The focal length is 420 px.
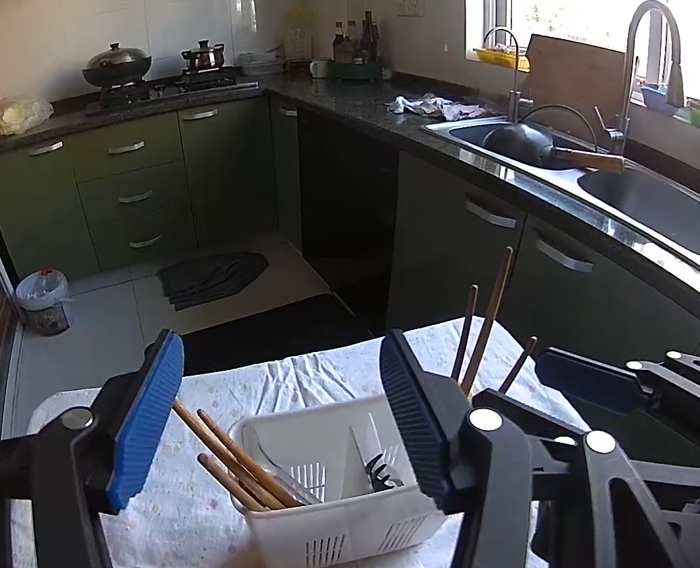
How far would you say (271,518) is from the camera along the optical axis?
176 millimetres

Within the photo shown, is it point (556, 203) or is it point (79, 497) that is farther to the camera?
point (556, 203)

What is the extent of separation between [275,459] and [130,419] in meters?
0.168

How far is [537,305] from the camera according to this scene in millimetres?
753

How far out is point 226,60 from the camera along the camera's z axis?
190.1 cm

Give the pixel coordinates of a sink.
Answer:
[655, 200]

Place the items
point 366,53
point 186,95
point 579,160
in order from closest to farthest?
1. point 579,160
2. point 186,95
3. point 366,53

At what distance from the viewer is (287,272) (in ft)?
6.063

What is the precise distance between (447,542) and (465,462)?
0.294m

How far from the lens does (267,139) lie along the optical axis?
171.3 cm

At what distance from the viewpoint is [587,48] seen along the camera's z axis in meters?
0.933

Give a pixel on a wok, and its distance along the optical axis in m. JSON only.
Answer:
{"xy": [118, 62], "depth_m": 1.325}

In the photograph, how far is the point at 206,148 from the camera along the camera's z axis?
1.587 meters

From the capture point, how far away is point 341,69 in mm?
1657

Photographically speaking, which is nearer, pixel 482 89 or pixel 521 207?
pixel 521 207

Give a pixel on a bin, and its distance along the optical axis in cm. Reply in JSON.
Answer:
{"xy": [42, 298], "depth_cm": 130.3}

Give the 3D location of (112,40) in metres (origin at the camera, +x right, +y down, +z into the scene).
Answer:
(-1.131, -1.187, 1.520)

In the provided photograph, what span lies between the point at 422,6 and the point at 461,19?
22.1cm

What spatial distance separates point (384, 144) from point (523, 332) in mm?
586

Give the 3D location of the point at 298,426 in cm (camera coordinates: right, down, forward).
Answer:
(-2.7, 8.2, 22.7)

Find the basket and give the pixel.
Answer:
(339,497)
